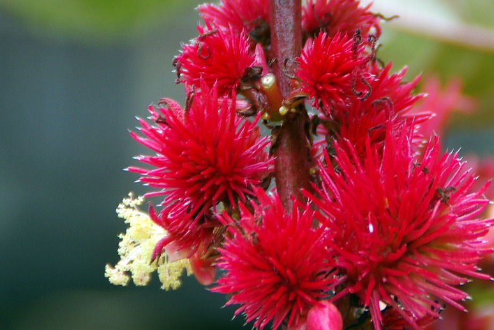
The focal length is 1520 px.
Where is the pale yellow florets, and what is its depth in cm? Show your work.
Pixel: (143, 249)
Edge pixels: (124, 199), (163, 290)
Span in pixels = √((163 - 124)² + (290 - 199)²) = 99 px
Real span ≈ 1.0 cm
Depth = focal length · real span / span in pixels = 1520 · 1.0 / 99 = 15.4 cm
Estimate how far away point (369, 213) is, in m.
0.148
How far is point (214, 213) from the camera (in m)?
0.155
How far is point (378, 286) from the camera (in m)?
0.149
